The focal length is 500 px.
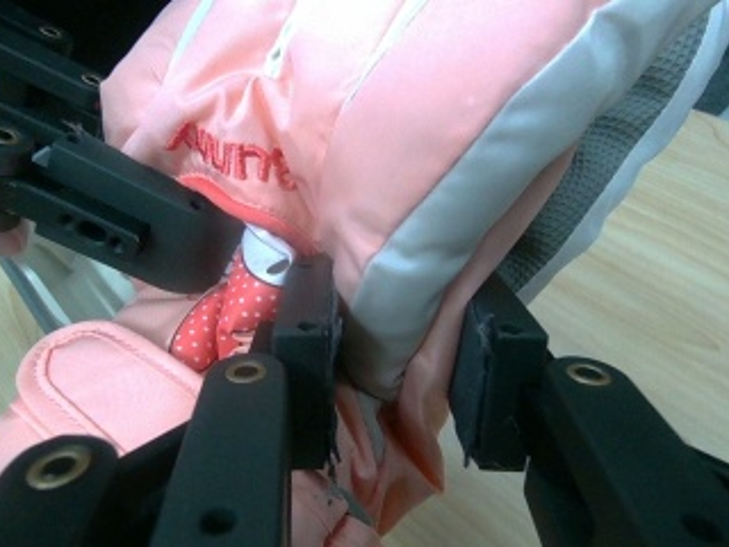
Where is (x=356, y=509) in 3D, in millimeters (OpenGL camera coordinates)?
(-2, -46, -97)

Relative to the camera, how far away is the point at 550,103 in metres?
0.07

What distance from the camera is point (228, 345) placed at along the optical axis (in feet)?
0.29

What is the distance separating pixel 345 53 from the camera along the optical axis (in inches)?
3.13

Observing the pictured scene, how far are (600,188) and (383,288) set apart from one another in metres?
0.06

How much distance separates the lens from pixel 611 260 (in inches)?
12.98

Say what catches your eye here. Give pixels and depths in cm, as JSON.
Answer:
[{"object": "glove", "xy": [404, 147], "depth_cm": 7.4}]

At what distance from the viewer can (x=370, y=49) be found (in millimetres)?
78

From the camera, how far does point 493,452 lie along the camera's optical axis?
8.1cm

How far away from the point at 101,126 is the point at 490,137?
0.10 meters

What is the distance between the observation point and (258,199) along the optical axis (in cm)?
8.9

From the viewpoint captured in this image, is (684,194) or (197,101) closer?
(197,101)

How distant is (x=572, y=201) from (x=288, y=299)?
0.07 m

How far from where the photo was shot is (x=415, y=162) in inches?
2.88

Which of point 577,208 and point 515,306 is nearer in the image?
point 515,306

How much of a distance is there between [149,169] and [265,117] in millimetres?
28

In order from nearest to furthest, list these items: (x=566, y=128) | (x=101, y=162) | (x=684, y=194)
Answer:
(x=566, y=128)
(x=101, y=162)
(x=684, y=194)

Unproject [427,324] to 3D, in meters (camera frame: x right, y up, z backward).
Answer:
(0.011, -0.009, -0.090)
